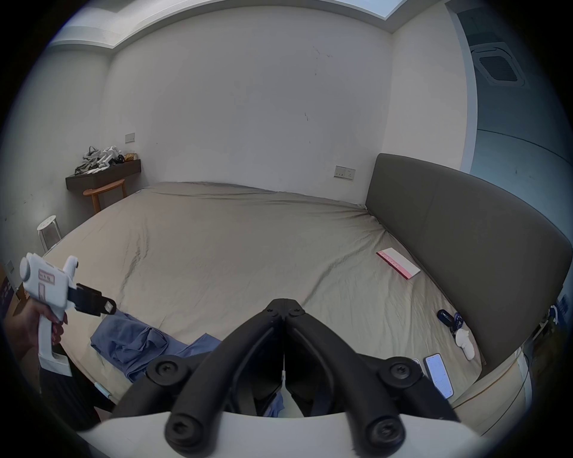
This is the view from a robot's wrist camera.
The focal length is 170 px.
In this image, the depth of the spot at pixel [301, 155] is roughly 1272 mm.
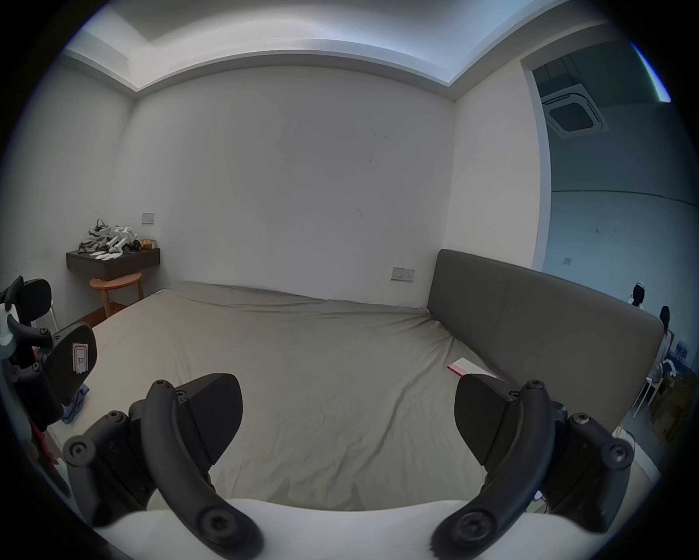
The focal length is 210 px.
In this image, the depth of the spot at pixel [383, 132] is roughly 1253 mm.
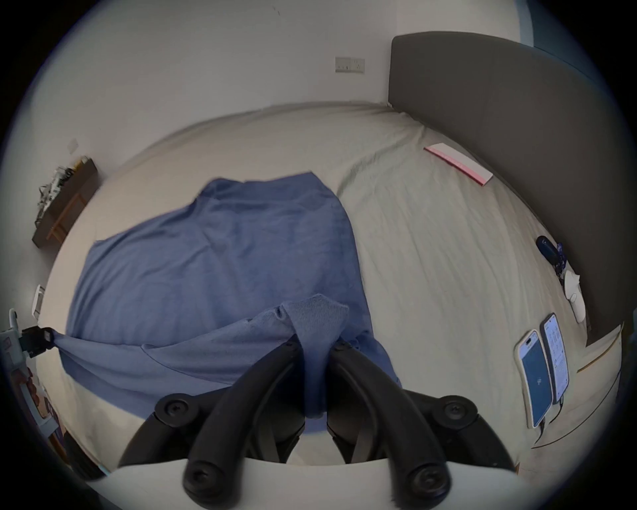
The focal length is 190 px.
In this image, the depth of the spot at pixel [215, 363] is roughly 144 mm.
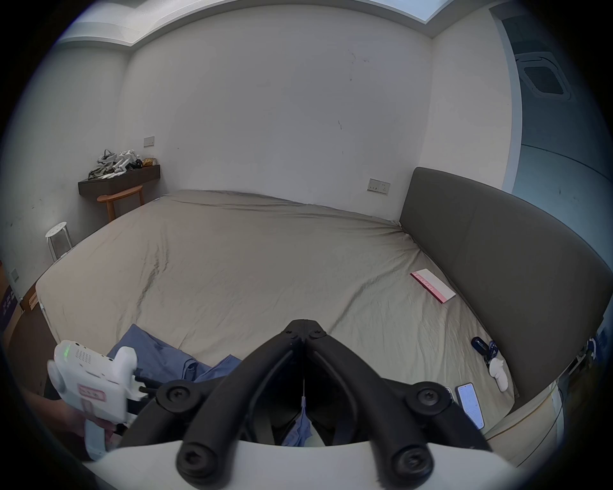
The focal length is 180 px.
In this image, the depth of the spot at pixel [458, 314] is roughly 522 mm.
